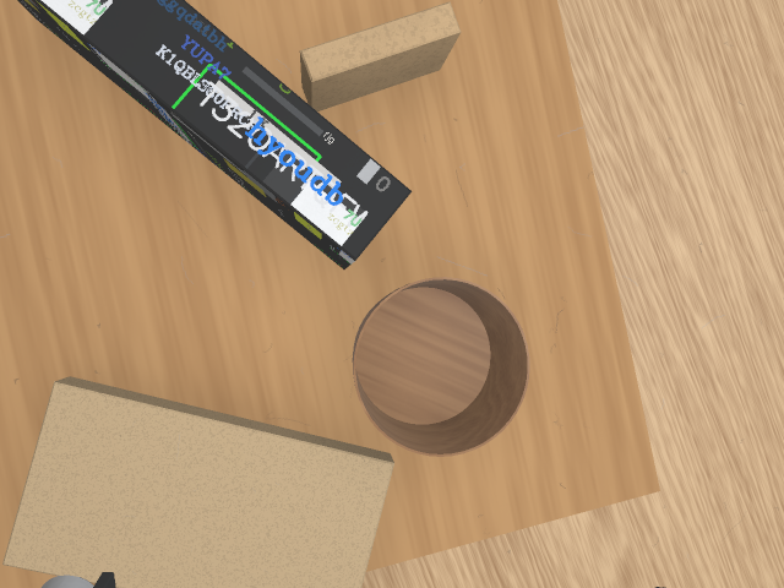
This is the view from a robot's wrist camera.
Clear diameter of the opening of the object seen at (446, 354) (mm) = 73
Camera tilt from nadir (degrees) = 7
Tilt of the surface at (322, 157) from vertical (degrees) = 90
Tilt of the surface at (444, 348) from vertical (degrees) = 90
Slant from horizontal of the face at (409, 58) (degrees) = 90
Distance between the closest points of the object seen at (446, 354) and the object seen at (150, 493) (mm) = 15
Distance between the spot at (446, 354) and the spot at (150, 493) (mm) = 150
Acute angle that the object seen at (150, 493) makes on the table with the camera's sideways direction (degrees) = 15
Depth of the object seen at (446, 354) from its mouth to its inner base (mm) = 48
